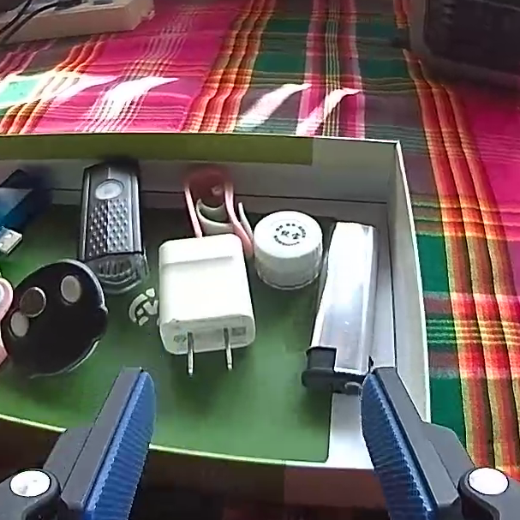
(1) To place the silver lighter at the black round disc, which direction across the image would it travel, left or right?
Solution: left
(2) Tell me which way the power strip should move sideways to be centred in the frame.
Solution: right
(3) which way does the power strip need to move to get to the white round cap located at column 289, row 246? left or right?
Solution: right
